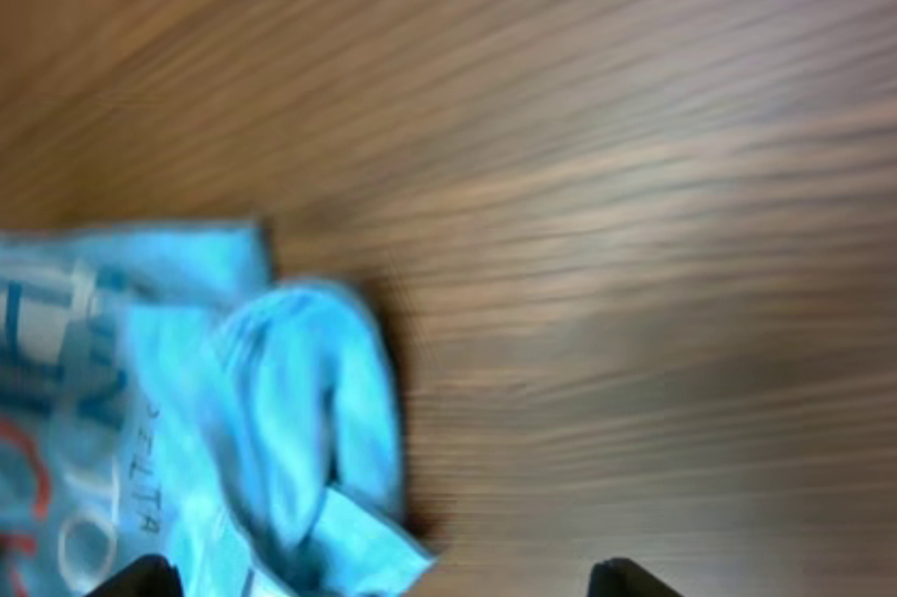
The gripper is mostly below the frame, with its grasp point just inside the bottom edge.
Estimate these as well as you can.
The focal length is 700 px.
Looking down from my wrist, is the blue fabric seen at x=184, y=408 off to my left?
Yes
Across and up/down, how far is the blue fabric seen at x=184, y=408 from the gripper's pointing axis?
Go 8.1 cm left and 7.3 cm down.
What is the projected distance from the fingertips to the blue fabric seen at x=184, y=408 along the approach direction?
Something like 17.4 cm.
